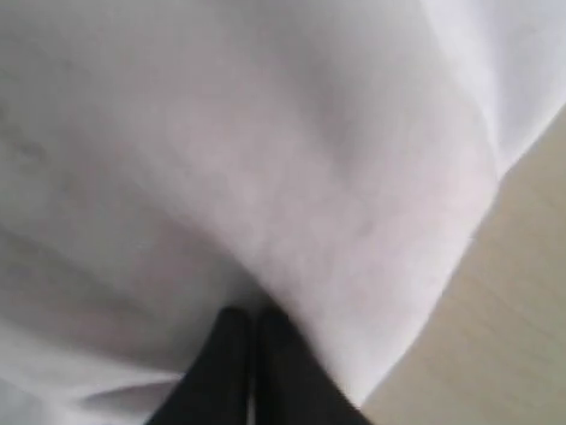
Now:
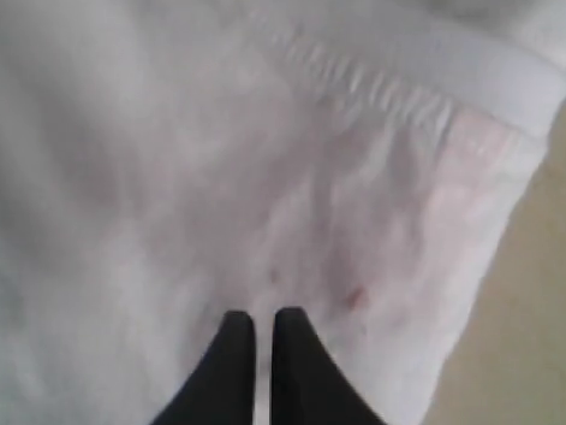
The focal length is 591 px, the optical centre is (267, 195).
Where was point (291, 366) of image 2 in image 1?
on the gripper
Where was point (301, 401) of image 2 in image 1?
on the gripper
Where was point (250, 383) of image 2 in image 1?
on the gripper
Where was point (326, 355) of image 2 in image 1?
on the gripper
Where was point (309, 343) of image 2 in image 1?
on the gripper
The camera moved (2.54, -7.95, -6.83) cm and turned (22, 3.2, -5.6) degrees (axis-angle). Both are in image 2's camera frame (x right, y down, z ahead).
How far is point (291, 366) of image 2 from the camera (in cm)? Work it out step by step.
Same point in image 1: it moves with the camera, so can't triangulate
Depth by eye: about 9.2 cm
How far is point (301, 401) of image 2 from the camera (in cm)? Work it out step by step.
Same point in image 1: it moves with the camera, so can't triangulate
Depth by eye: about 8.2 cm
